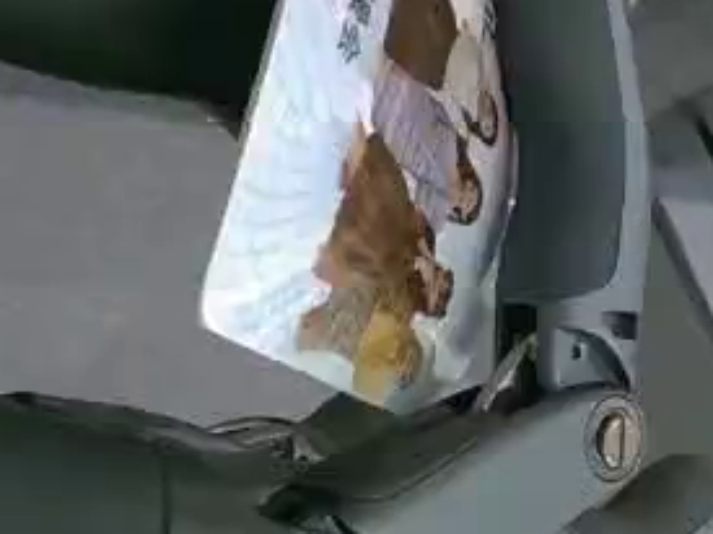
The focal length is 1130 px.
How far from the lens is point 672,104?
211.8 centimetres

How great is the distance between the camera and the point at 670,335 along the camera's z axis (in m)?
1.112

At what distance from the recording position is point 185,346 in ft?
8.304

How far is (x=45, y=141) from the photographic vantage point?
1765 mm
